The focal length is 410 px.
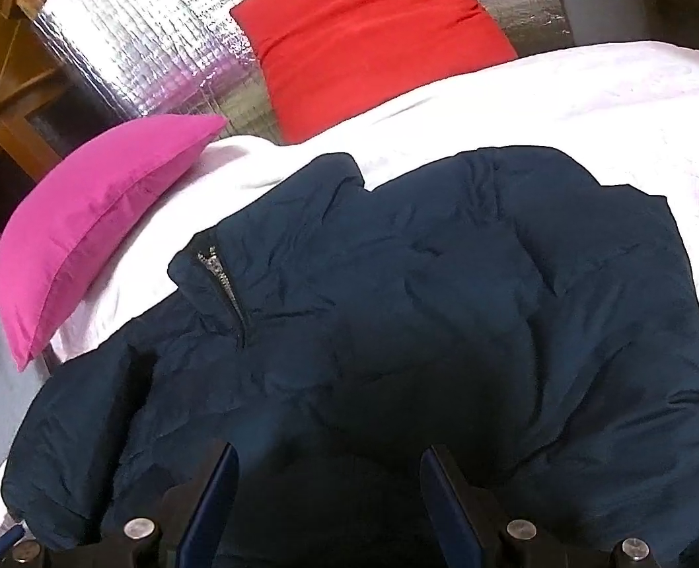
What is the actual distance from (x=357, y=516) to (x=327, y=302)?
0.129 m

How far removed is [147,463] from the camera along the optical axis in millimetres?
228

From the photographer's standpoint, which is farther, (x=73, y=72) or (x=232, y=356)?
(x=73, y=72)

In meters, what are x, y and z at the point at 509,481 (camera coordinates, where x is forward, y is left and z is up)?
(0.126, -0.059, -0.069)

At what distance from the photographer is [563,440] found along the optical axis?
120mm

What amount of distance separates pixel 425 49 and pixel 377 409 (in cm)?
55.6

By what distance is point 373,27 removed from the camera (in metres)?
0.554

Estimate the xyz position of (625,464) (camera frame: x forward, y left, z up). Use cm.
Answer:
(9.6, -8.8, -5.2)

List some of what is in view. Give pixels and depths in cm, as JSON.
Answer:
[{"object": "red pillow", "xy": [372, 30], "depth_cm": 55.6}, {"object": "dark navy puffer jacket", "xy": [418, 308], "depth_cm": 19.9}, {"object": "silver foil panel", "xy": [160, 24], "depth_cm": 67.4}, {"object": "pink pillow", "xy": [101, 209], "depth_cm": 41.9}]

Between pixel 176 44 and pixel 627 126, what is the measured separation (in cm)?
84.5

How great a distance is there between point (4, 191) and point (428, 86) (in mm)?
931

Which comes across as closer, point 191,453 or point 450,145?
point 191,453

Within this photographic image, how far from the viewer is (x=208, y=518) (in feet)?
0.261

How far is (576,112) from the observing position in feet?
1.011

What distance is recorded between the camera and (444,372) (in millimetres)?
168

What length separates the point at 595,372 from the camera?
0.408 feet

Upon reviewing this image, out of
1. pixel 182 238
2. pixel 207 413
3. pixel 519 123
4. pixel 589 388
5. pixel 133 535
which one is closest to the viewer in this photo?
pixel 133 535

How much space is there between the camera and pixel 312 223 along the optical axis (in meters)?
0.290
